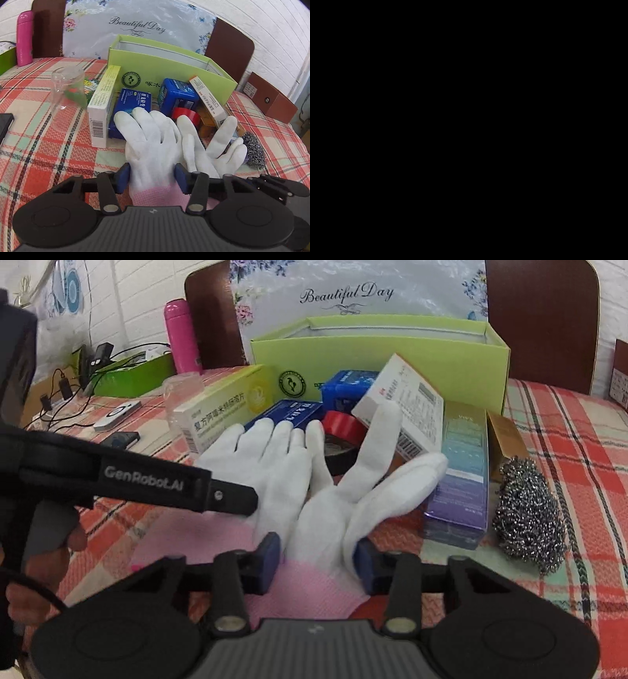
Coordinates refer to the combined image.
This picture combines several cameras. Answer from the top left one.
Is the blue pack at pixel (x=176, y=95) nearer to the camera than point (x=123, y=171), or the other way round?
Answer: point (x=123, y=171)
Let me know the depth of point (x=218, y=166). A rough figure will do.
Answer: 17 cm
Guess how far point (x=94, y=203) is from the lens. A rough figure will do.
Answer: 12 cm
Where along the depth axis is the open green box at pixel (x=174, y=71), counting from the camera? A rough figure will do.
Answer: 25 cm
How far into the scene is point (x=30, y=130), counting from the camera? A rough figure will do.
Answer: 16 cm
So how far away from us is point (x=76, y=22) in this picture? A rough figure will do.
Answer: 30 cm
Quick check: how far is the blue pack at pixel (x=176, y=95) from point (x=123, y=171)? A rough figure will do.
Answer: 16 cm
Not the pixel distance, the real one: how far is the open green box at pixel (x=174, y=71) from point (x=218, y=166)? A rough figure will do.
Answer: 18 cm
